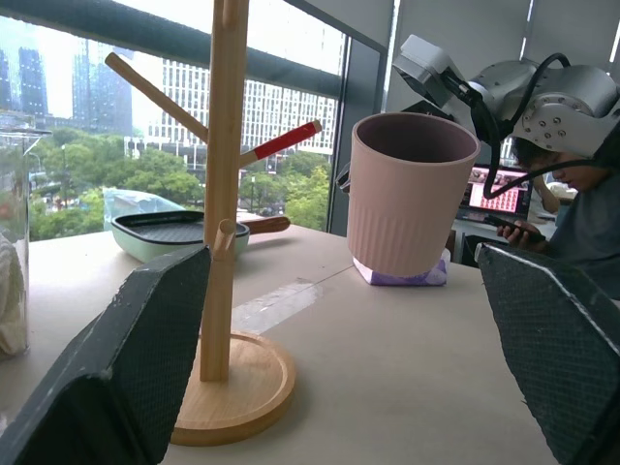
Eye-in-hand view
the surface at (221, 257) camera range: 0.258 meters
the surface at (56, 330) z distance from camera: 0.358 meters
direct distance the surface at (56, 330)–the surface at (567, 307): 0.418 meters
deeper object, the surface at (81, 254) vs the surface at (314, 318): The surface at (81, 254)
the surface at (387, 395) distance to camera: 0.308 meters
